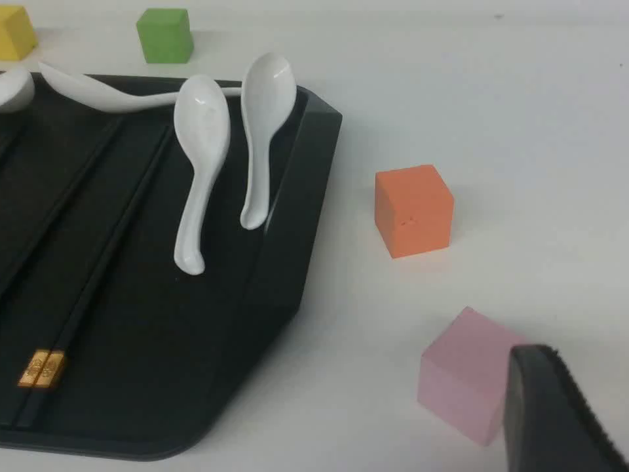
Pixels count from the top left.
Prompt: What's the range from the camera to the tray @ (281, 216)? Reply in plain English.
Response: The camera is 322 mm from the tray @ (281, 216).

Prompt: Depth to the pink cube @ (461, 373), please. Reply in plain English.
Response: Roughly 226 mm.

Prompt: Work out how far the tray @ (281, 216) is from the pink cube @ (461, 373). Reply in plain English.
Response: Approximately 138 mm.

